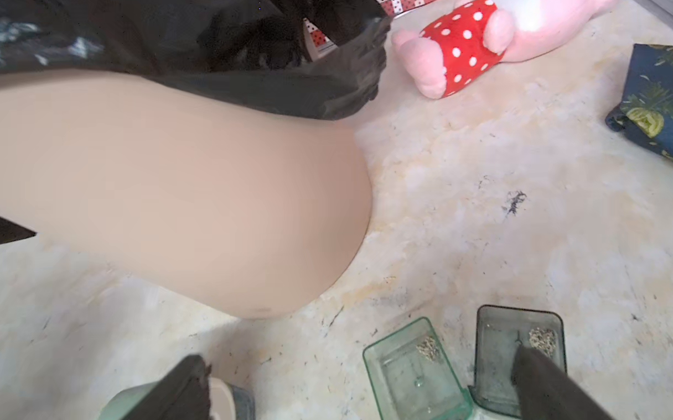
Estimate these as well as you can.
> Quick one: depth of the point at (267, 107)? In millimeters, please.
172 millimeters
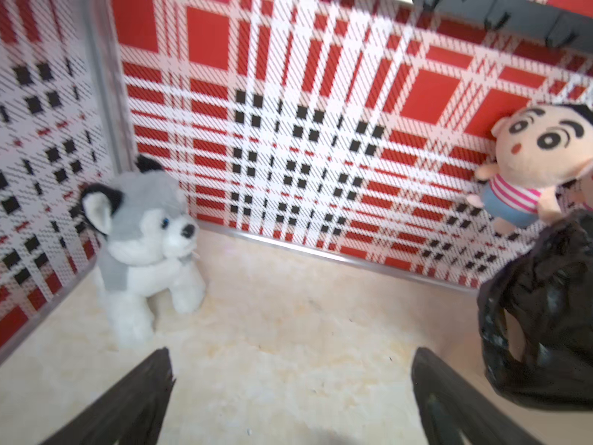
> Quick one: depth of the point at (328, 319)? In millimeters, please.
460 millimeters
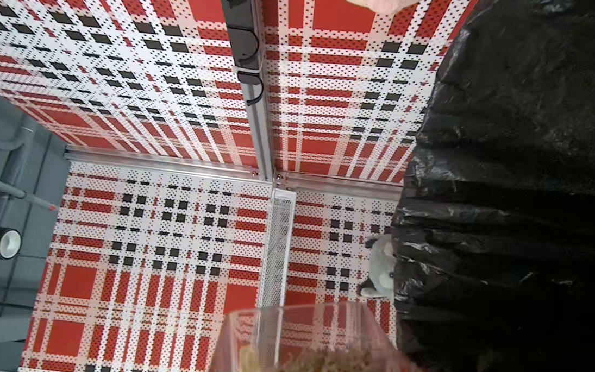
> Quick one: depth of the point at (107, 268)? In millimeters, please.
879 millimeters
